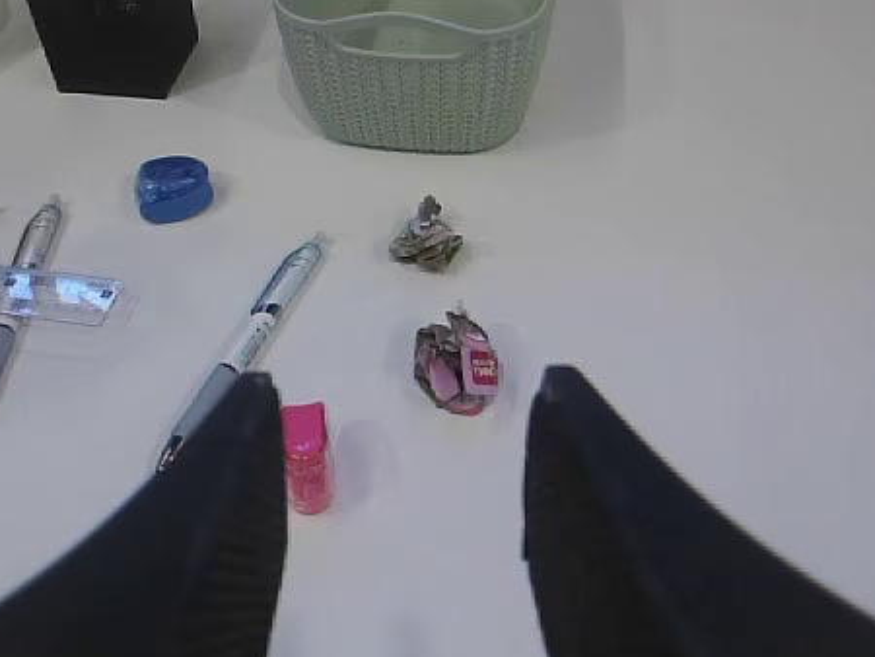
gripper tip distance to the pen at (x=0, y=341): 382 mm
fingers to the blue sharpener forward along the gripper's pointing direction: 369 mm
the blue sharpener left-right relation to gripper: left
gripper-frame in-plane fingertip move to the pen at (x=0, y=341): left by 182 mm / down by 175 mm
